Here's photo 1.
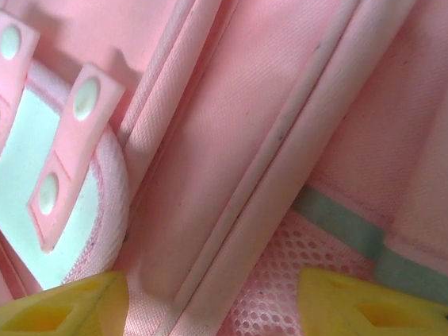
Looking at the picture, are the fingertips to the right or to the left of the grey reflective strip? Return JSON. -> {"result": "left"}
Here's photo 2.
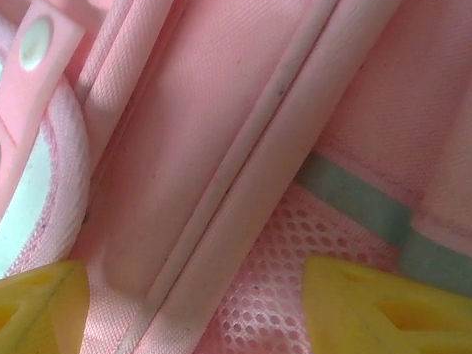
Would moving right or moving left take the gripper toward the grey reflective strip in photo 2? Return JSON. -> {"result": "right"}
